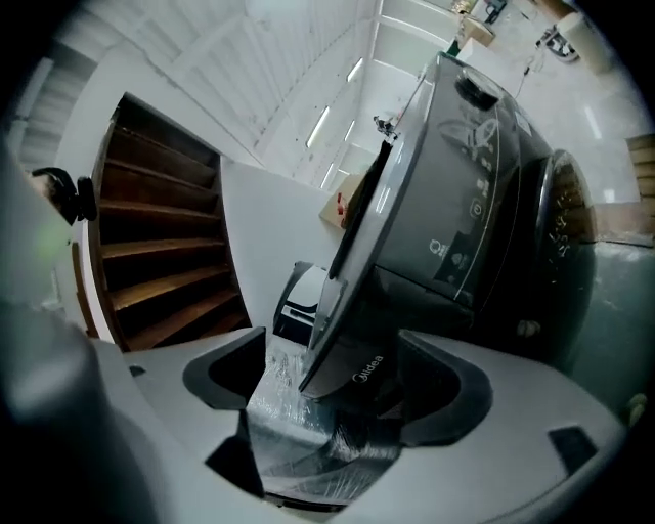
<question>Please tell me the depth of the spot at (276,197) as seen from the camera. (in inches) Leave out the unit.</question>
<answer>58.7</answer>
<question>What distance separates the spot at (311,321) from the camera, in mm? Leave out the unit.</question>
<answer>1014</answer>
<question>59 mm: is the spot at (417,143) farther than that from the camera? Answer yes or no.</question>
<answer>yes</answer>
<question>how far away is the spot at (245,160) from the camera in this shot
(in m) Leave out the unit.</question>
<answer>1.643</answer>
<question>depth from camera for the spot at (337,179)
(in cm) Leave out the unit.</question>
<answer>577.6</answer>
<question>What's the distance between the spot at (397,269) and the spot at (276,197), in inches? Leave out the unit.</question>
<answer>64.1</answer>
